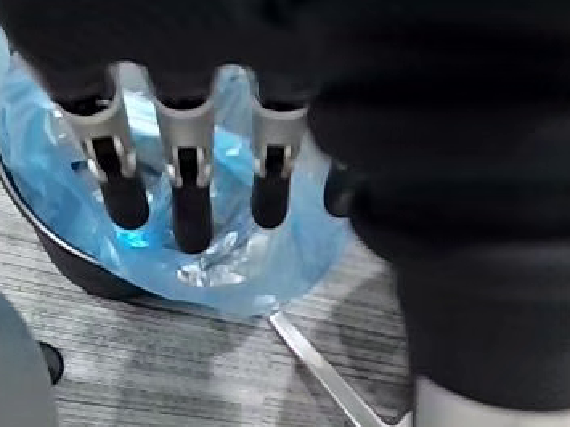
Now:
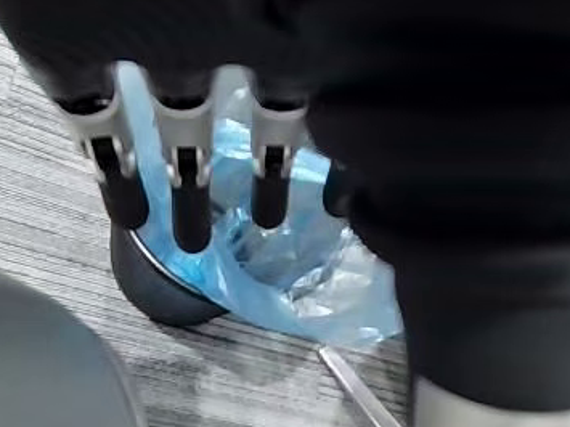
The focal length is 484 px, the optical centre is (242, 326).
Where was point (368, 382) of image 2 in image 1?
[321, 348]
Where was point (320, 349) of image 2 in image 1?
[270, 316]
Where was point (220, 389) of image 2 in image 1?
[167, 362]
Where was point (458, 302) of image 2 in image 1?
on the gripper
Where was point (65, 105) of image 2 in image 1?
on the gripper
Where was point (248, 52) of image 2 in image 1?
on the gripper
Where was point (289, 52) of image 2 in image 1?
on the gripper
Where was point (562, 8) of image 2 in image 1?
on the gripper
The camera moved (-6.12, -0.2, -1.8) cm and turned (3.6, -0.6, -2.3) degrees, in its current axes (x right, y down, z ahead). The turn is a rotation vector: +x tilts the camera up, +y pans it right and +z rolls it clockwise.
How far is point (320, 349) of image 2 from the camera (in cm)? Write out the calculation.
In image 1: (270, 316)
Lens distortion: small
Corrected for the turn = (270, 316) rotated by (-3.6, 0.6, 2.3) degrees = (275, 348)
Parallax in x = 275 - 320 = -45 px
Pixels from centre = 275 - 242 = 33 px
Depth = (focal length * move right - pixels from centre * move ahead) / parallax = (484 * (-6.12) - 33 * (-1.8)) / (-45) = (-2962.08 - (-59.4)) / (-45) = -2902.68 / (-45) = 64.5 cm
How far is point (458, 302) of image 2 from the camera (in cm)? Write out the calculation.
In image 1: it moves with the camera, so can't triangulate
Depth by eye ~ 5.3 cm
